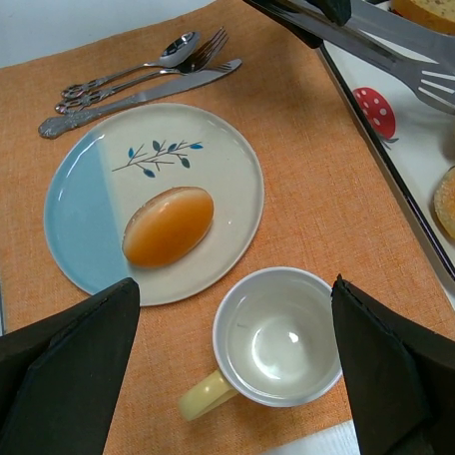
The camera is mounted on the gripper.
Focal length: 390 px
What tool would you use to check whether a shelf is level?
A spirit level
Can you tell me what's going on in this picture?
A gripper's dark fingers are around a cup on an orange cloth, next to a plate holding a bread roll, some cutlery, and a tray with more bread and tongs.
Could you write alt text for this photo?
A place setting on an orange cloth, with a roll on a plate, cutlery and a cup between two dark gripper fingers.
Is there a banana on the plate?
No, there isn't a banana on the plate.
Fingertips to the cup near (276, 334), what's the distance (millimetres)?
Around 179 mm
